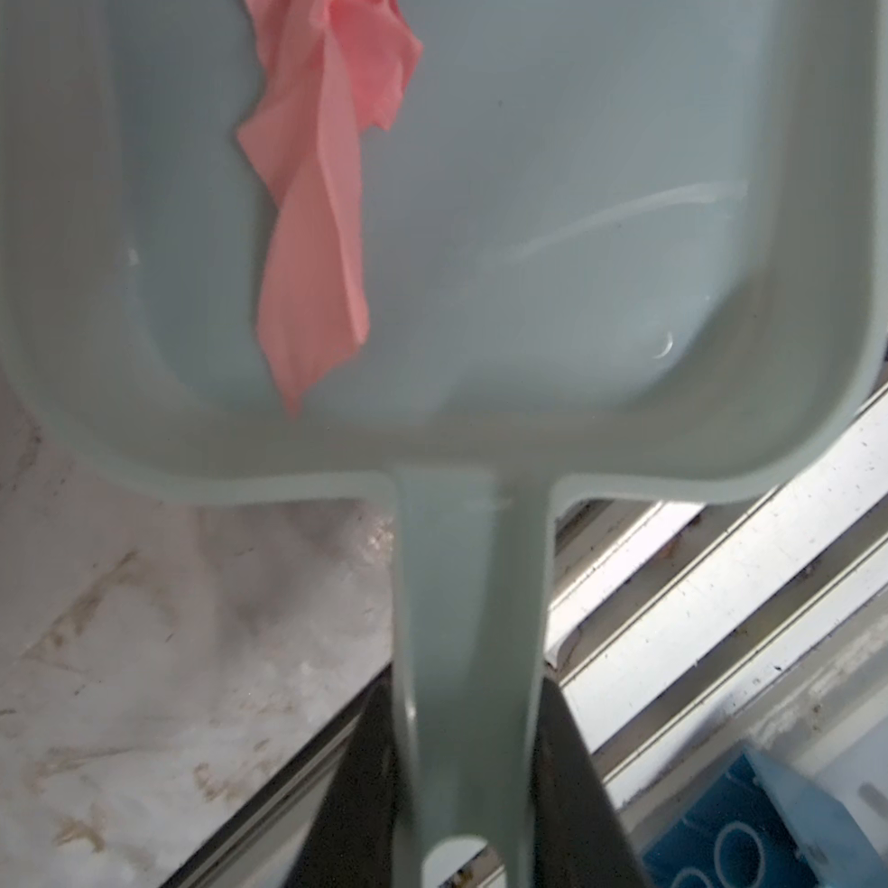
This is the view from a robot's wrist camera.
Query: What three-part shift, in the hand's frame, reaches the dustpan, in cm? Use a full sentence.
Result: Using the gripper's own axes, the move from the fingertips to the dustpan is 3.2 cm right, 6.7 cm up and 4.5 cm forward.
